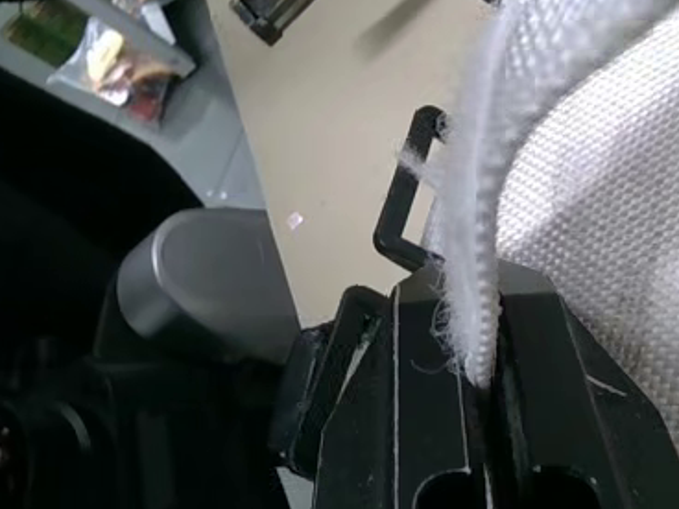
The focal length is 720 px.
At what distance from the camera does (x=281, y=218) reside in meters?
0.230

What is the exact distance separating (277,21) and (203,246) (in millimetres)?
255

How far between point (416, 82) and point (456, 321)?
0.156m

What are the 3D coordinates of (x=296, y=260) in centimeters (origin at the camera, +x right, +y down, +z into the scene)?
(-1.3, 0.2, 22.1)

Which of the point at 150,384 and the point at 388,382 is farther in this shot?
the point at 150,384

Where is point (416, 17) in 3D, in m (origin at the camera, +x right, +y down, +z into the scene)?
(0.024, -0.075, 0.224)

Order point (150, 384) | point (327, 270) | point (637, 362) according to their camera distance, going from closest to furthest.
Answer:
point (637, 362) < point (327, 270) < point (150, 384)

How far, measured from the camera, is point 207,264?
0.418 m

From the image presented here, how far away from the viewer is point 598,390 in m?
0.065

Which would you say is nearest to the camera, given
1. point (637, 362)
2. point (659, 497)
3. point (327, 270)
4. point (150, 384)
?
point (659, 497)

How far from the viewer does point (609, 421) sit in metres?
0.063

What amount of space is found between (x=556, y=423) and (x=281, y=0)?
14.5 centimetres

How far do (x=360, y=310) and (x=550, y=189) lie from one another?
0.035 metres

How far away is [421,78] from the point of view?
21.4cm

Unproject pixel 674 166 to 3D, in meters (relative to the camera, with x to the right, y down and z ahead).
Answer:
(0.049, -0.013, 0.100)

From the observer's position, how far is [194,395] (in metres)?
0.387

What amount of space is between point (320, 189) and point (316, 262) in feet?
0.080

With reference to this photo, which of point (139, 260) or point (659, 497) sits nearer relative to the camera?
point (659, 497)

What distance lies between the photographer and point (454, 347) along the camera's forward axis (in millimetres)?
69

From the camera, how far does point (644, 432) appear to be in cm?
6.2

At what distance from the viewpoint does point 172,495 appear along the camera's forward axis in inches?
13.37

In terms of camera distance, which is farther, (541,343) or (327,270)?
(327,270)
